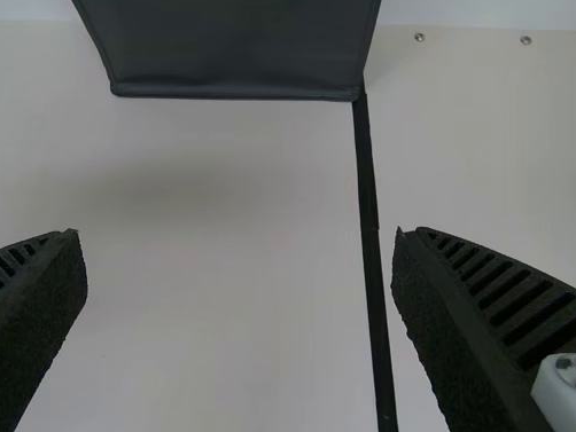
- Tell me how far into the scene the surface at x=309, y=81 sits, measured from the camera. Reply in plain English.
- 52.5 centimetres from the camera.
- Is the separation between the surface at x=356, y=177 and the camera under 72 centimetres?
- yes
- Is the surface at x=379, y=57 out past 31 centimetres from the camera?
- yes
- How much farther into the scene does the surface at x=61, y=138 lie than the surface at x=187, y=377? Reply in plain English.
- That's about 9.9 centimetres.
- Which is nearer in depth, the surface at x=506, y=418 or the surface at x=8, y=174? Reply in plain English.
- Going with the surface at x=506, y=418.
- What distance separates the surface at x=61, y=138 from the surface at x=506, y=418? Reply in plain English.
- They're about 54.1 centimetres apart.
